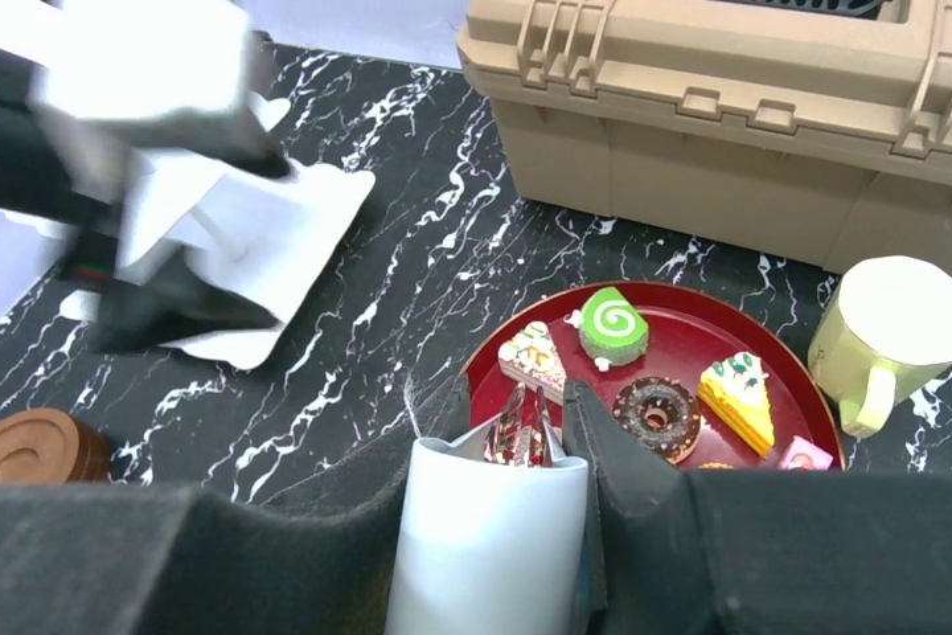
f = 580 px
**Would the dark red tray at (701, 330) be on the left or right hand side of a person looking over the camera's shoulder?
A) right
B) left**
A

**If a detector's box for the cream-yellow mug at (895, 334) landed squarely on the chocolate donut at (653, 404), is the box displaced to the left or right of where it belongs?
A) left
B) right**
A

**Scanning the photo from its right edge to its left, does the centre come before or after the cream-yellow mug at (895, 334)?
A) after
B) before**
A

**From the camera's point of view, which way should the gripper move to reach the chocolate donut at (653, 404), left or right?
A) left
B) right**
B

